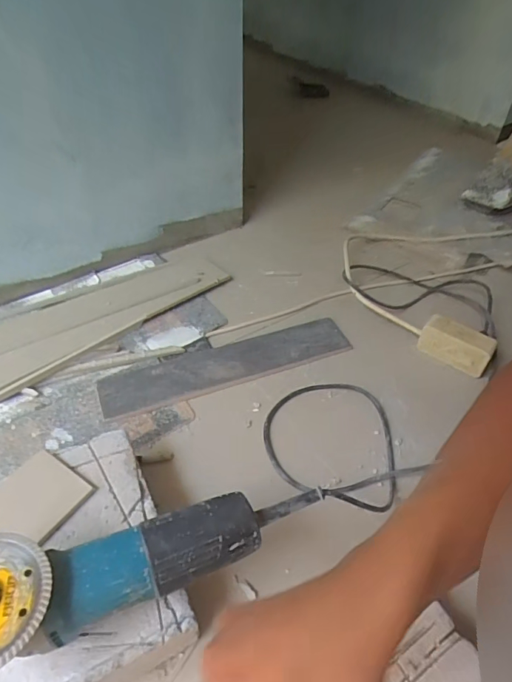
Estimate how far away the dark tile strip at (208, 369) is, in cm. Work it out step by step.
Edge pixels: (100, 401), (341, 331)
Physical span ≈ 39.2 cm
Span in the image = √((341 − 100)² + (401 − 331)²) = 251 px
Focal length ≈ 450 px
Depth = focal length × physical span / span in the image = 450 × 39.2 / 251 = 70.3 cm
